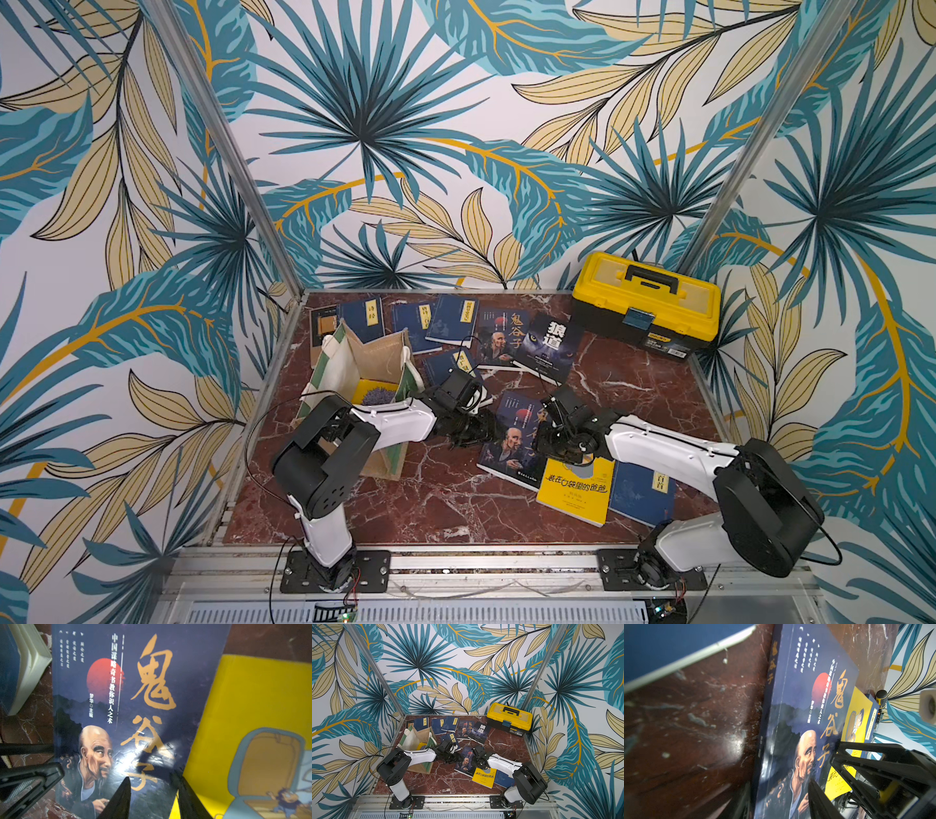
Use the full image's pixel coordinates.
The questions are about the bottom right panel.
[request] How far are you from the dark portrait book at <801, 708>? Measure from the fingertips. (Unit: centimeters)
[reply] 7 cm
